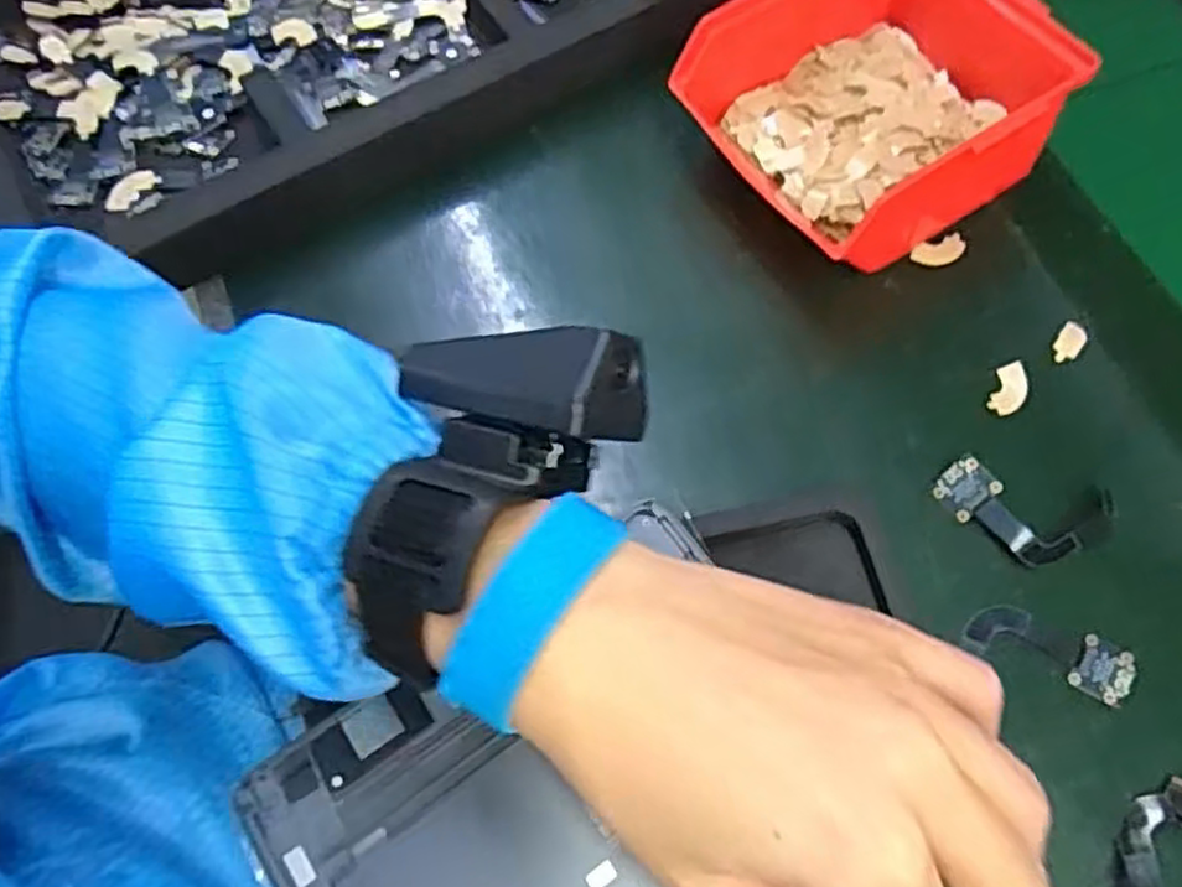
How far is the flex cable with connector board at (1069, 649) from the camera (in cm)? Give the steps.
Endpoints: (968, 620), (1134, 685)
Real size ≈ 6.4 cm
Apparent size = √((1134 − 968)² + (685 − 620)²) = 178 px
Focal length ≈ 890 px
Depth = focal length × real size ÷ apparent size = 890 × 6.4 ÷ 178 = 32.0 cm
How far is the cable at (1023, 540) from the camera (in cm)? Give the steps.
Endpoints: (931, 488), (1109, 533)
Real size ≈ 7.0 cm
Apparent size = √((1109 − 931)² + (533 − 488)²) = 184 px
Depth = focal length × real size ÷ apparent size = 890 × 7.0 ÷ 184 = 33.9 cm
